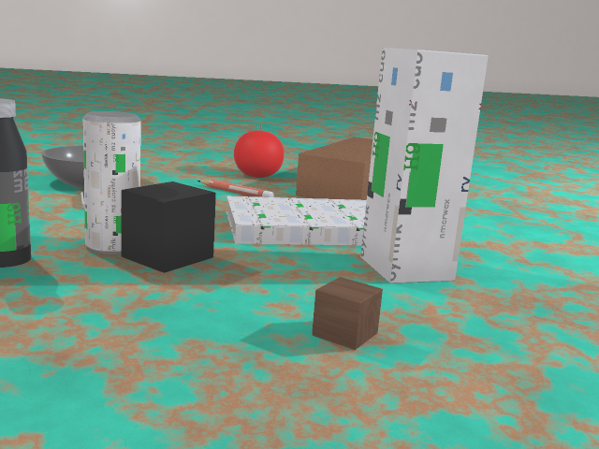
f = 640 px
whats closer to the camera the marker at (x=238, y=189) or the box at (x=421, y=163)
Use a full sentence.
Of the two, the marker at (x=238, y=189) and the box at (x=421, y=163), the one nearest the camera is the box.

Which has the larger distance to the camera, point (x=473, y=131) or point (x=565, y=122)? Use a full sentence.
As for point (x=473, y=131) and point (x=565, y=122), the farther away is point (x=565, y=122).

Where along the depth axis is point (x=496, y=315), counting from the camera in inches? A rough figure will do. Tell me briefly.
Point (x=496, y=315) sits 22in from the camera.

How far away does point (x=197, y=253) sit from the point where this was shot in inches? A rough figure will do. Tell me briefly.
In this image, the depth of point (x=197, y=253) is roughly 24in.

how far is it the box at (x=421, y=163) to the marker at (x=238, y=189)
Answer in inches. A rough figure will do. Use a full sentence.
The real-world distance between the box at (x=421, y=163) and the marker at (x=238, y=189) is approximately 15in.

What's the distance to point (x=239, y=237) from the camera position in inches? A rough figure will do. Tell me briefly.
The camera sees point (x=239, y=237) at a depth of 27in.

What distance separates point (x=51, y=189) from the camera in inches? A rough figure will do. Tell me briefly.
The distance between the lens and point (x=51, y=189) is 34in.

Depth to point (x=265, y=202), please. Answer in inches. A rough figure will do. Tell me briefly.
The distance from the camera to point (x=265, y=202) is 31in.

